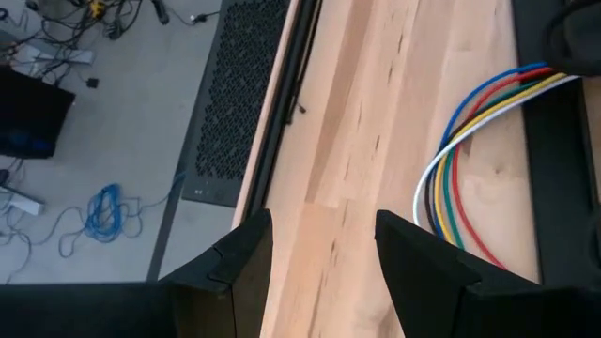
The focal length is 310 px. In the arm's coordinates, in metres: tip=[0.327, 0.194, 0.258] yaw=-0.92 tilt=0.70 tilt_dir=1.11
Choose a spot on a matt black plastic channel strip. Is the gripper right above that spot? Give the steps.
Matt black plastic channel strip: at (556, 122)
Spot straight below the gripper: (392, 244)
Error right in the picture: about 0.172 m
Error up in the picture: about 0.118 m
Picture right, in the arm's axes = (cos(yaw), sin(yaw)) = (cos(-0.92), sin(-0.92)) = (0.606, -0.796)
Picture up, in the arm's axes = (-sin(yaw), cos(yaw)) = (0.796, 0.606)
Move = error right * picture right + error up * picture up = 0.172 * (0.606, -0.796) + 0.118 * (0.796, 0.606) = (0.198, -0.065) m
Target = tip + move = (0.327, 0.194) + (0.198, -0.065) = (0.525, 0.129) m
Distance to move = sqrt(0.198^2 + (-0.065)^2) = 0.208 m
Lined up (within 0.02 m)? 0.208 >= 0.02, so no
